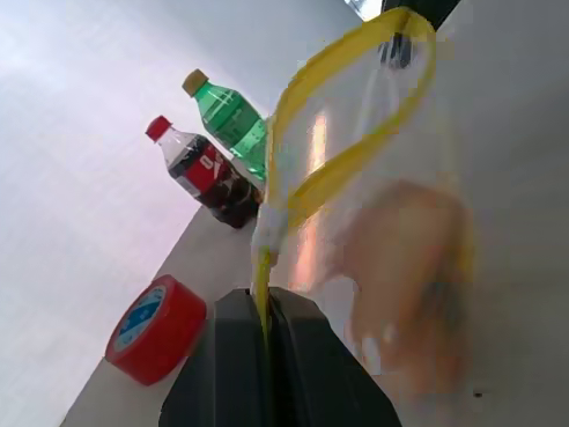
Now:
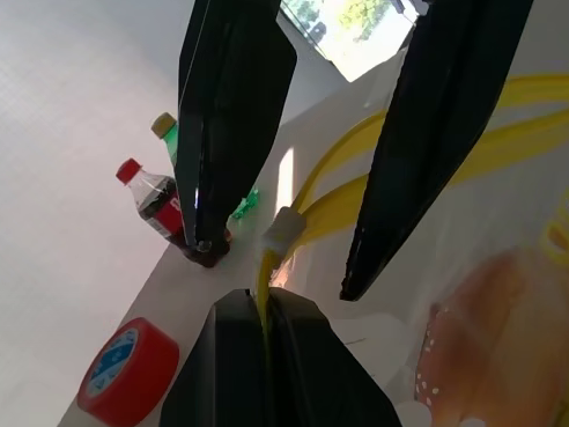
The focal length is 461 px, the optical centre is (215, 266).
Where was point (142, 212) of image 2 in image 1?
[172, 170]
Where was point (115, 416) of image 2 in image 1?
[140, 370]
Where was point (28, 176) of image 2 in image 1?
[61, 137]
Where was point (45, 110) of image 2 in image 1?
[78, 70]
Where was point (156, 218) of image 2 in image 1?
[186, 176]
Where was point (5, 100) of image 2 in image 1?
[38, 59]
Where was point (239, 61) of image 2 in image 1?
moved
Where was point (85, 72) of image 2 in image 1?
[117, 31]
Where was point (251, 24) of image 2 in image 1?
moved
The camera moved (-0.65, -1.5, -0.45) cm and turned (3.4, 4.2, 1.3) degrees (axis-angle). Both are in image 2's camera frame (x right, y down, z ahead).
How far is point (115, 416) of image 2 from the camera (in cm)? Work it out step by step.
In image 1: (140, 370)
Lens distortion: small
With the camera's turn undone = (140, 370) rotated by (-3.4, -4.2, -1.3) degrees = (106, 403)
Parallax in y = 403 - 416 = -13 px
Pixels from centre = 403 - 266 = 137 px
Depth = (focal length · move down - pixels from centre · move ahead) / parallax = (461 · (-1.5) - 137 · (-0.45)) / (-13) = (-691.5 - (-61.65)) / (-13) = -629.85 / (-13) = 48.5 cm
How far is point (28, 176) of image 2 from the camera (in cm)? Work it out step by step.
In image 1: (61, 137)
Lens distortion: small
With the camera's turn undone = (61, 137) rotated by (-3.4, -4.2, -1.3) degrees = (22, 167)
Parallax in y = 167 - 176 = -9 px, too small to triangulate
Estimated depth ≈ 76.1 cm
